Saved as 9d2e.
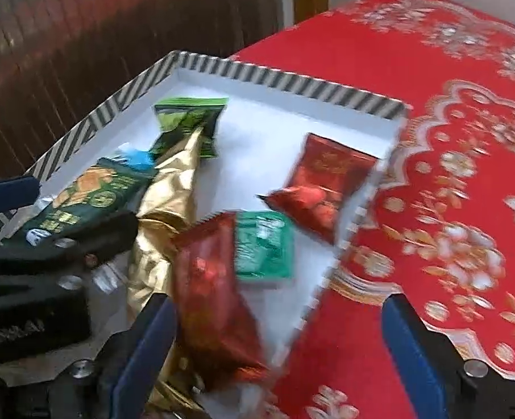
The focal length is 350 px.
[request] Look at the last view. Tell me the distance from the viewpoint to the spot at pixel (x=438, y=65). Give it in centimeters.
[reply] 32.5
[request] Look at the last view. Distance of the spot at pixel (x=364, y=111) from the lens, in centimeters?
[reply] 24.0
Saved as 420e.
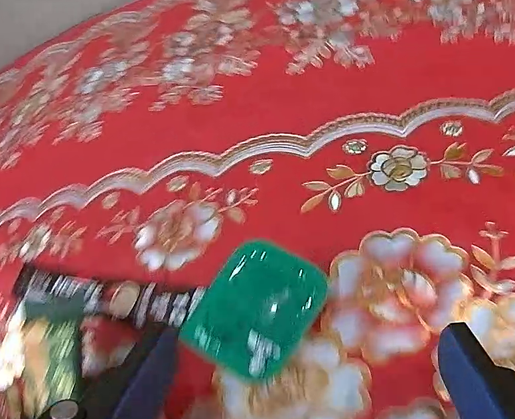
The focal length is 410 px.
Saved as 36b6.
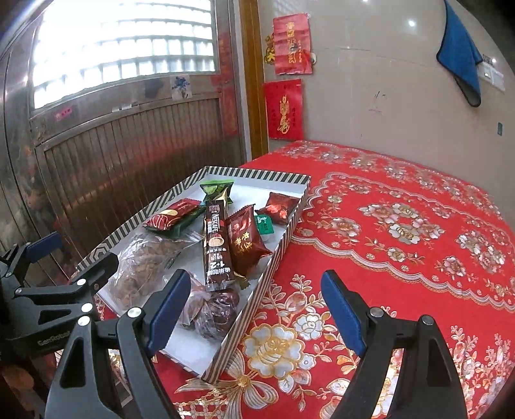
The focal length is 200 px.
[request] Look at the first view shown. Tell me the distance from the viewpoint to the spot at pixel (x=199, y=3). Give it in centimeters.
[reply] 51.7
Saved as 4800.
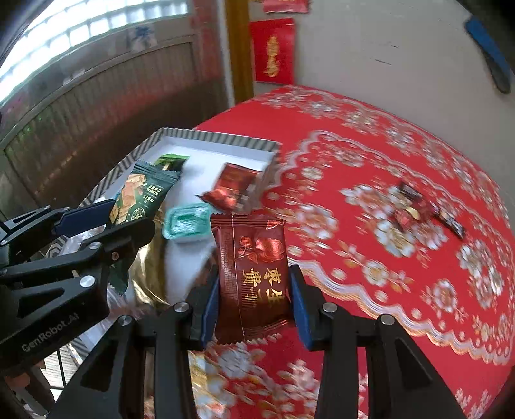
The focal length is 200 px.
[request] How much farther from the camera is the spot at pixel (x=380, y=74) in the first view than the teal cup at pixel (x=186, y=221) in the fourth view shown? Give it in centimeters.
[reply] 12.3
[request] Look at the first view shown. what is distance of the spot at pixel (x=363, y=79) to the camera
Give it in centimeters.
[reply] 31.3
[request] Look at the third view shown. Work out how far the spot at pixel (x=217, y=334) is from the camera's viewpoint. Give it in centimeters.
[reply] 13.6
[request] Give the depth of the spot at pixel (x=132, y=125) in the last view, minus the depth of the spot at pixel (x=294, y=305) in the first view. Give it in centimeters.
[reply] 24.4
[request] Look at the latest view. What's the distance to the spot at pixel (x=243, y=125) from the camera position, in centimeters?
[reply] 35.8
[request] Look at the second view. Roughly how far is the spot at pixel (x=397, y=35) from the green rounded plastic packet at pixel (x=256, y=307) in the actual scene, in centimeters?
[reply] 20.5
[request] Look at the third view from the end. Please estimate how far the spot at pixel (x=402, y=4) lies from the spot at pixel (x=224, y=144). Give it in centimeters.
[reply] 17.5
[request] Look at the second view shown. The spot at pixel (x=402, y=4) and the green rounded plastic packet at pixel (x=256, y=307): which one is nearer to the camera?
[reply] green rounded plastic packet at pixel (x=256, y=307)
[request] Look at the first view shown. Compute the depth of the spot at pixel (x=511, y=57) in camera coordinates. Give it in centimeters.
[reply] 34.1
